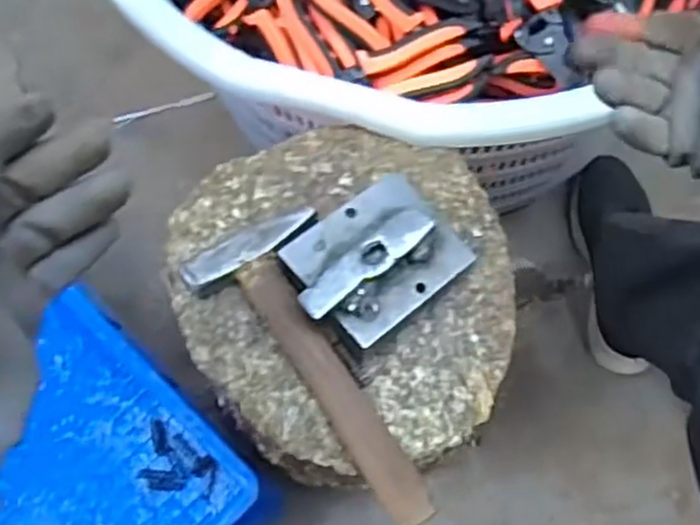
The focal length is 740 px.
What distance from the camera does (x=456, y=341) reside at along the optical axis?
0.475 metres

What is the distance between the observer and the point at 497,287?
0.489m

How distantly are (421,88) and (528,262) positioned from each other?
29.7 cm

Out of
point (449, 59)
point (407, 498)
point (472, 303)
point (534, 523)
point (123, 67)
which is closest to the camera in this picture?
point (407, 498)

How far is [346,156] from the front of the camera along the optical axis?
527 millimetres

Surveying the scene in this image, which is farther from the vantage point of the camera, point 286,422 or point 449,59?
point 449,59

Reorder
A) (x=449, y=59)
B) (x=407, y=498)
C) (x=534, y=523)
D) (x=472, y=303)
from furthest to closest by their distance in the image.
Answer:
(x=534, y=523), (x=449, y=59), (x=472, y=303), (x=407, y=498)

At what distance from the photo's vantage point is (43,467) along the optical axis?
0.766 m

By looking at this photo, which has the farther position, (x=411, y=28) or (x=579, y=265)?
(x=579, y=265)

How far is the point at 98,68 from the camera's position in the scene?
100.0 cm

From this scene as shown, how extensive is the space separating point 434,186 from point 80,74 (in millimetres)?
636

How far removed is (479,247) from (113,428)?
0.468 m

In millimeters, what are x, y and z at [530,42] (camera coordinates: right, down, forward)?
(151, -184, 611)

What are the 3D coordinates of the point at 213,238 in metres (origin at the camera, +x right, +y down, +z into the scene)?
(-0.089, -0.016, 0.505)

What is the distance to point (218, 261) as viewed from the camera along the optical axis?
18.52 inches

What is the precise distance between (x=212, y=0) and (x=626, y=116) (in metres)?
0.460

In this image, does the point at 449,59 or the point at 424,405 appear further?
the point at 449,59

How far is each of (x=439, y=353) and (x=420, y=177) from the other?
131mm

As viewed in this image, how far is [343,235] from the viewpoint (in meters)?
0.467

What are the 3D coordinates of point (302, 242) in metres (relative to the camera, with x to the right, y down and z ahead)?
(-0.029, -0.012, 0.466)

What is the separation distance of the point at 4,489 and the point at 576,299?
61.5 centimetres

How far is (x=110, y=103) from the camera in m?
0.981

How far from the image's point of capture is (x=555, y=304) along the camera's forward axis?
81.3cm
